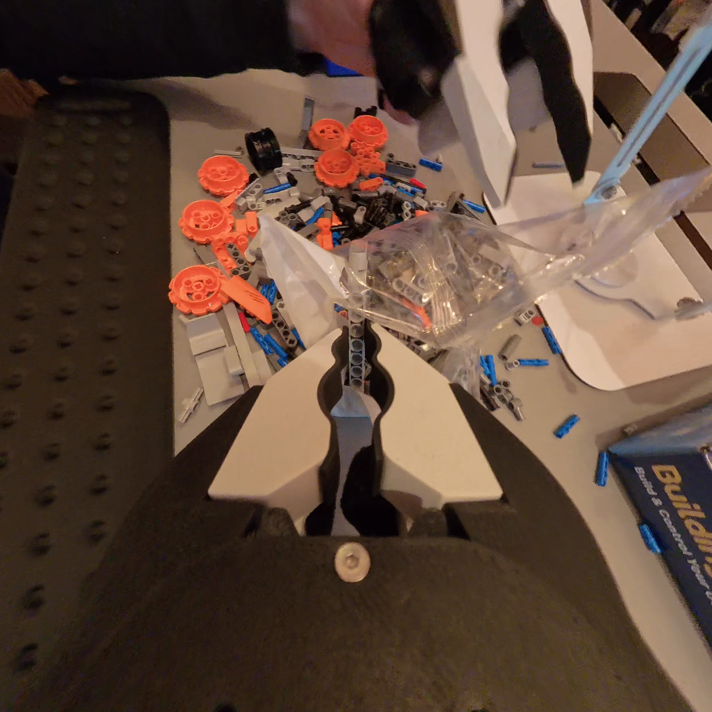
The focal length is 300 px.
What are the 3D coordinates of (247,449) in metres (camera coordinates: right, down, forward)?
(-0.026, 0.023, 0.073)

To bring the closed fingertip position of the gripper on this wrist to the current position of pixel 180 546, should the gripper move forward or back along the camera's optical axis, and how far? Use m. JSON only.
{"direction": "back", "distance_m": 0.098}

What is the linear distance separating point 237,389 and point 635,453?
262 millimetres

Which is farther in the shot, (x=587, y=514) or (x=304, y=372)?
(x=587, y=514)

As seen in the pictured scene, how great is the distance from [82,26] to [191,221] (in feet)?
0.455

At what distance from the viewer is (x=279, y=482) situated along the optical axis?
0.215 feet

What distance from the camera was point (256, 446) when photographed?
0.074 metres

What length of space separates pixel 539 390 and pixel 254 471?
0.751 ft

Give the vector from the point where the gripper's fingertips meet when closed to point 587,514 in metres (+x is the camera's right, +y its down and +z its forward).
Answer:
(0.154, 0.121, 0.047)

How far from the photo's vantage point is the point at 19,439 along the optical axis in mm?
157

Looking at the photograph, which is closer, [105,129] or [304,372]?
[304,372]

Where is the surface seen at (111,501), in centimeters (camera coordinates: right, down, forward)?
(-12.5, 7.4, 15.3)

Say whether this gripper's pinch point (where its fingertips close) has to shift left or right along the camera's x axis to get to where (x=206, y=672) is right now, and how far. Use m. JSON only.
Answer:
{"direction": "left", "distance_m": 0.020}

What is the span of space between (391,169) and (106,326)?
0.893ft

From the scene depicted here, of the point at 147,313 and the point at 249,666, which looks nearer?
the point at 249,666

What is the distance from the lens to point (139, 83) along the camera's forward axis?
29.2cm

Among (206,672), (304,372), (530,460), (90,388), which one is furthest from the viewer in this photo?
(90,388)

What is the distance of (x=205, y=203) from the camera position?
234mm

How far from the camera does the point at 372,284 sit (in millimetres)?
127

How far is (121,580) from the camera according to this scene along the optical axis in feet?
0.165

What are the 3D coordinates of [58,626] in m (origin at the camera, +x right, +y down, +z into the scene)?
(-0.132, 0.120, 0.133)

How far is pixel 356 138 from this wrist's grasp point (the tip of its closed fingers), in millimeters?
243

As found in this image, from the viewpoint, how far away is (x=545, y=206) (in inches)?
11.76

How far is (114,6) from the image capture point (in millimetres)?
198

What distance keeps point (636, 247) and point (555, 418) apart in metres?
0.210

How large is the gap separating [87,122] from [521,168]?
0.404 metres

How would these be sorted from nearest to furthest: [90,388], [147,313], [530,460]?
[530,460] < [90,388] < [147,313]
